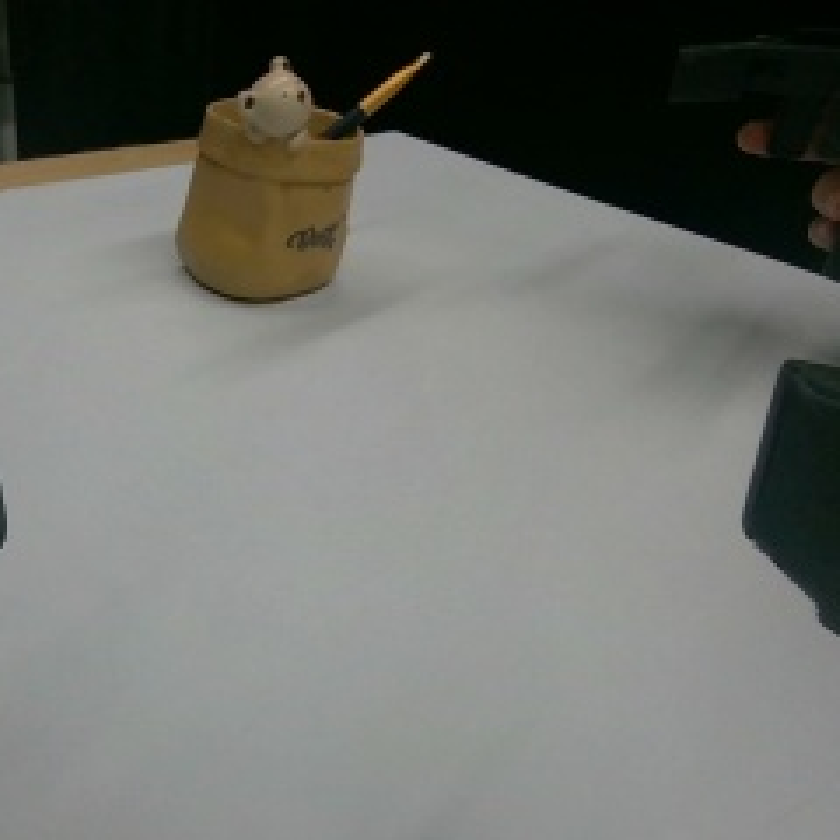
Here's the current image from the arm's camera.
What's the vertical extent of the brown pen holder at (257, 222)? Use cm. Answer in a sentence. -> It stands 7.6 centimeters high.
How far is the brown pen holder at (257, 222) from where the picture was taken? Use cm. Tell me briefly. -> 34.3 centimeters or so.
